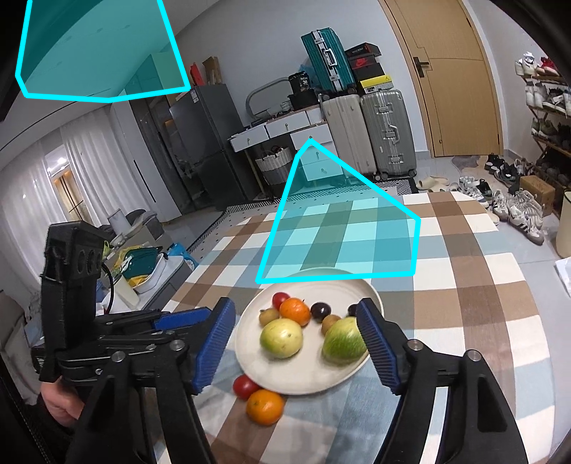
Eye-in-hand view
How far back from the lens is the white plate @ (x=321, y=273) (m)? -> 0.38 metres.
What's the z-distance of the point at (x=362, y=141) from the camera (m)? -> 1.78 metres.
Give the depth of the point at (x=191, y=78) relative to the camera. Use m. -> 2.15 metres.
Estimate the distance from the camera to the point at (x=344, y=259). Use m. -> 0.42 metres.
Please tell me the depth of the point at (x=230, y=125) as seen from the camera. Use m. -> 2.29 metres.
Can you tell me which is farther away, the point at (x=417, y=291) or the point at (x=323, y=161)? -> The point at (x=323, y=161).
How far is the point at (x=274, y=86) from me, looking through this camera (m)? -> 2.03 metres.
